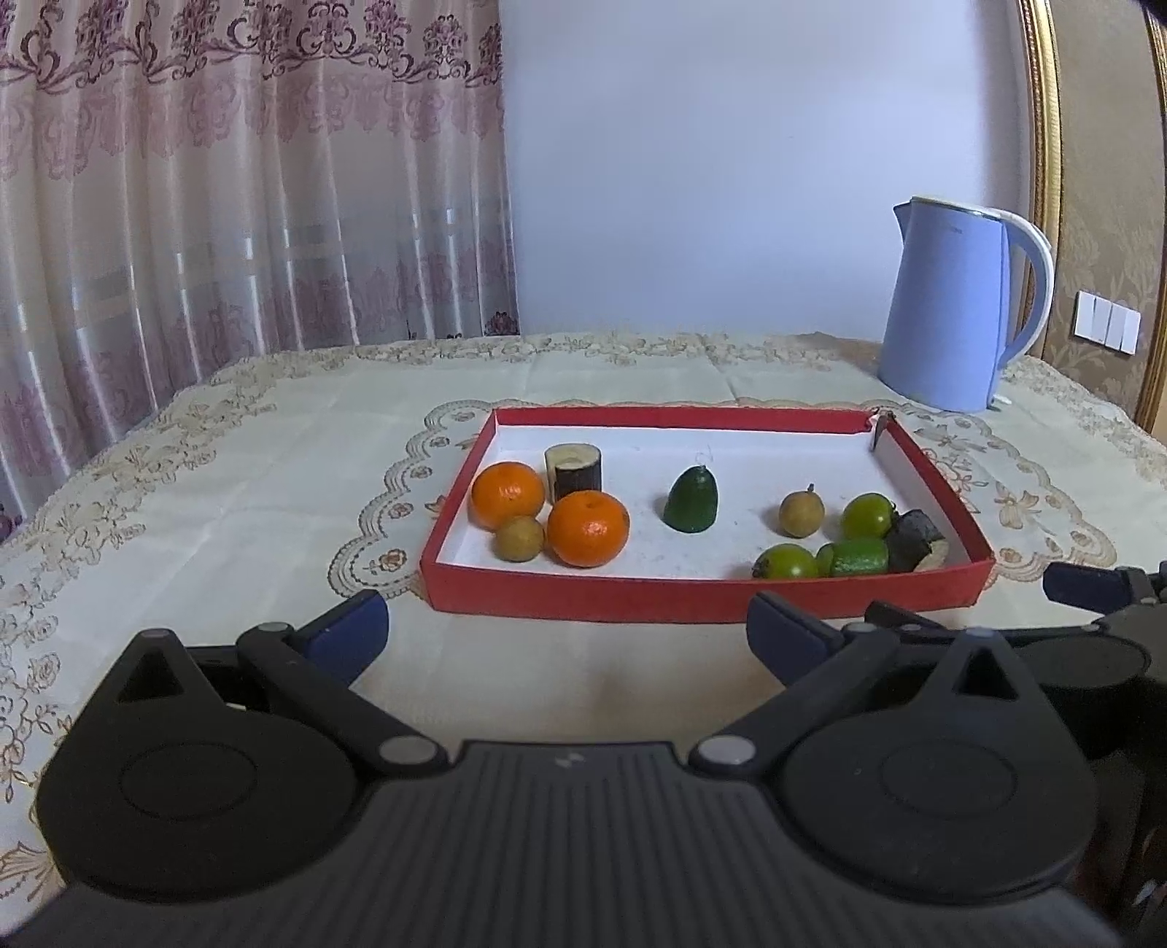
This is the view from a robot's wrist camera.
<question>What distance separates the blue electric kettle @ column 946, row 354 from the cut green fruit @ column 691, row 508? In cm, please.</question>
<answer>40.2cm</answer>
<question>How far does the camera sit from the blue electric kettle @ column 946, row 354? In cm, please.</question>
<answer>48.1cm</answer>
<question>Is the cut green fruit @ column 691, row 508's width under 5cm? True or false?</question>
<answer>true</answer>
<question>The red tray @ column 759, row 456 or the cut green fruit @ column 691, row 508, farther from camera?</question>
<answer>the red tray</answer>
